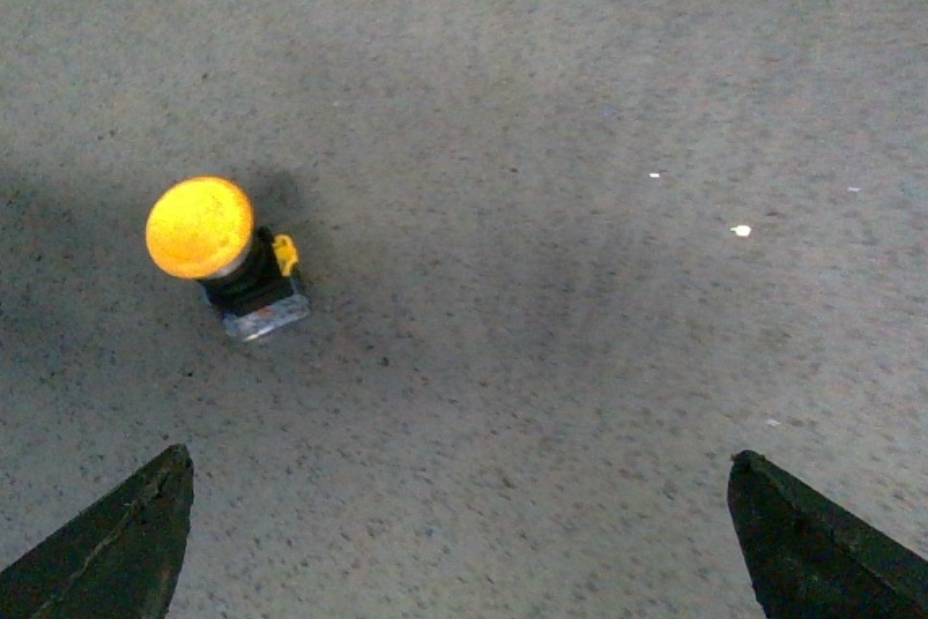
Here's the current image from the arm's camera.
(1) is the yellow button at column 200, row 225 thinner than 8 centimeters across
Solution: Yes
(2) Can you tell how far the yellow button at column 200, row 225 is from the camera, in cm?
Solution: 22.2 centimeters
